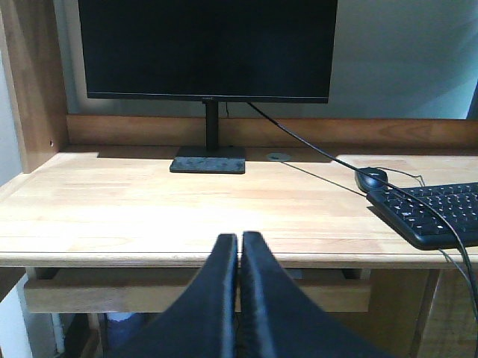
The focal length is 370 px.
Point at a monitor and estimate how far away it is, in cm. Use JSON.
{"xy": [208, 48], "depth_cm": 81.1}
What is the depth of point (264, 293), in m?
0.081
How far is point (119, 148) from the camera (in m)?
0.971
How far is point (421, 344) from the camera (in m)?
0.641
